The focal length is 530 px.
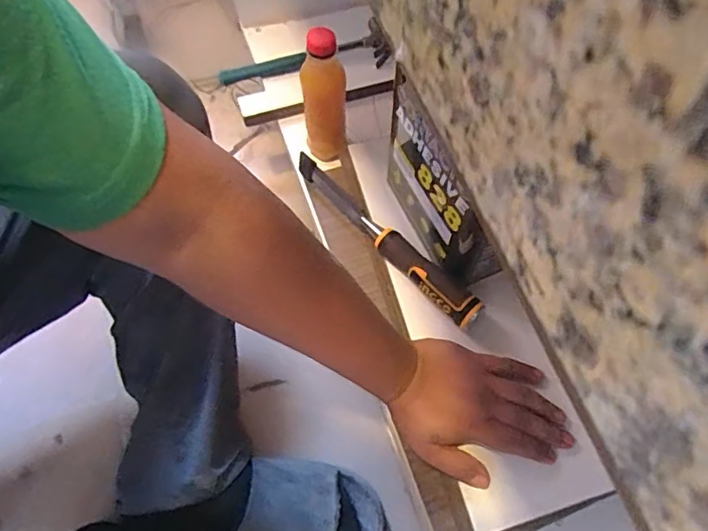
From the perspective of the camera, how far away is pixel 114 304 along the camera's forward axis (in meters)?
0.536

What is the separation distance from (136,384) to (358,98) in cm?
46.2

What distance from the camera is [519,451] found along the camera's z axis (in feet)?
1.521

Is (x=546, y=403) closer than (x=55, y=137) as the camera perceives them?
No

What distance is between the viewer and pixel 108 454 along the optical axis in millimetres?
672

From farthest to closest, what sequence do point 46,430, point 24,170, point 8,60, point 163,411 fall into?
point 46,430 → point 163,411 → point 24,170 → point 8,60

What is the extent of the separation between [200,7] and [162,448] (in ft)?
3.063

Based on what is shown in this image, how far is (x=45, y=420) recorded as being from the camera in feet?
2.289

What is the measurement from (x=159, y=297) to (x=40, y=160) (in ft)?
0.907

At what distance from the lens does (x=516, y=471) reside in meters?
0.487

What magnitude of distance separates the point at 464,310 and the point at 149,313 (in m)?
0.303

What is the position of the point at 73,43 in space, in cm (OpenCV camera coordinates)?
(-13.2, -10.5, 25.6)

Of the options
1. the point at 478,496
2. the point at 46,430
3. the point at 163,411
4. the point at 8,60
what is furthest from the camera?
the point at 46,430

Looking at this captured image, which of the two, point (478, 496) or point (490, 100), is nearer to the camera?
point (490, 100)

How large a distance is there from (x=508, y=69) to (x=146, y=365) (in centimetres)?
54.9

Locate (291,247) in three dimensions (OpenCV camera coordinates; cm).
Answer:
(-4.1, -1.3, 36.1)

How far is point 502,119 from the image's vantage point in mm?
63

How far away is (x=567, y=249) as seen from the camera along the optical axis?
0.059 meters

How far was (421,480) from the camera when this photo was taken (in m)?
0.499

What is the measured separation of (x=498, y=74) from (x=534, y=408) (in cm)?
47.8

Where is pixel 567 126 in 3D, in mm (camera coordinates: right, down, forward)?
(21, -14, 51)

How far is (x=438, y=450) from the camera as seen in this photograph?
1.533ft
